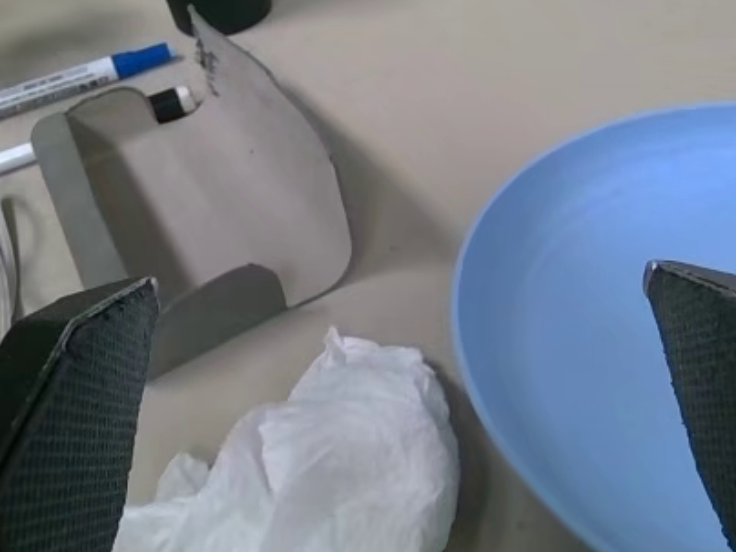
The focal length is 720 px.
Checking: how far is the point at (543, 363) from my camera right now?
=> 0.216 m
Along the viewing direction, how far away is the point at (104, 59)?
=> 0.391 m
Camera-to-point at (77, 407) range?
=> 0.071 m
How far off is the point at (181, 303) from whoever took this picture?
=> 0.223 m
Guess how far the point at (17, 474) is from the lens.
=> 0.060 m
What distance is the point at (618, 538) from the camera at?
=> 0.173 m
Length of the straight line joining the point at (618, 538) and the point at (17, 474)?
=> 0.151 m
